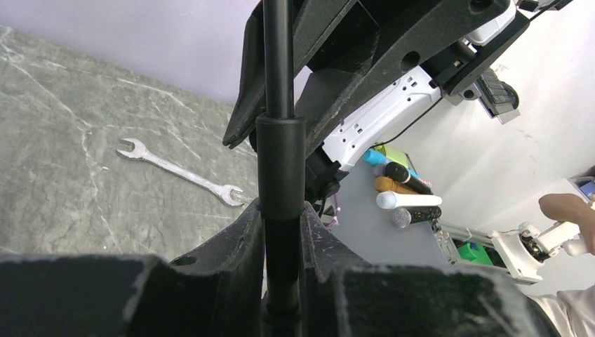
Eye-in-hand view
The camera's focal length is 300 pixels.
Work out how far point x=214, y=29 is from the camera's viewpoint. about 619 mm
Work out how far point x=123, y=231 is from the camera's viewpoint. about 412 mm
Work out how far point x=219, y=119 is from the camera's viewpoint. about 666 mm
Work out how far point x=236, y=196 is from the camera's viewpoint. about 552 mm
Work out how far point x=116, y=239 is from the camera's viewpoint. about 399 mm
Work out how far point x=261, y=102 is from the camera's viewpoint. about 128 mm
